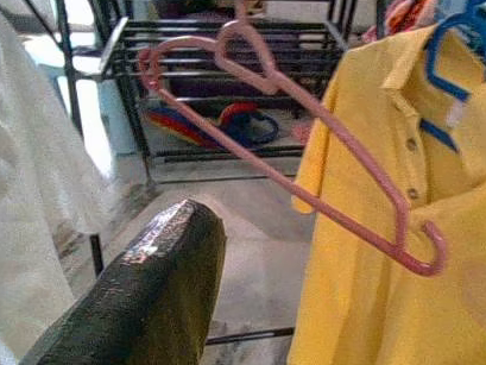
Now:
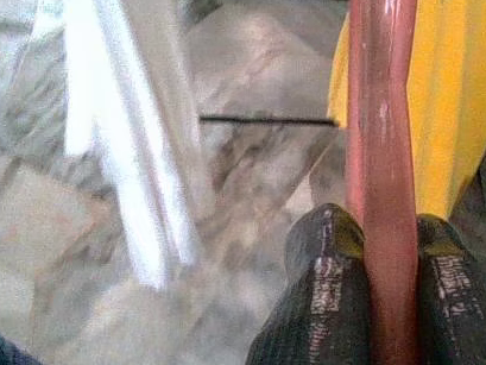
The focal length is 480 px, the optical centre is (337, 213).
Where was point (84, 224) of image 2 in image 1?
out of view
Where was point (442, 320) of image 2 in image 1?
on the gripper
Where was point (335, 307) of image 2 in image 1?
on the gripper
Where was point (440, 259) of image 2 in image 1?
on the gripper
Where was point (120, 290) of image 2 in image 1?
out of view
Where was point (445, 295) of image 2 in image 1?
on the gripper
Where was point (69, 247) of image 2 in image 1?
out of view
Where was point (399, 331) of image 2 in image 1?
out of view
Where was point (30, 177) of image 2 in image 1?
out of view
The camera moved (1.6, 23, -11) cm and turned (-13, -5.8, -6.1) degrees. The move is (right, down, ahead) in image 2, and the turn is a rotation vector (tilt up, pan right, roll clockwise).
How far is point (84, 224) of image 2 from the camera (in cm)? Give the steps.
Match in image 1: out of view, so can't triangulate
Depth by eye ≈ 95.0 cm
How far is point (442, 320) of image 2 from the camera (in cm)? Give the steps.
Match in image 1: it moves with the camera, so can't triangulate
Depth by eye ≈ 6.2 cm
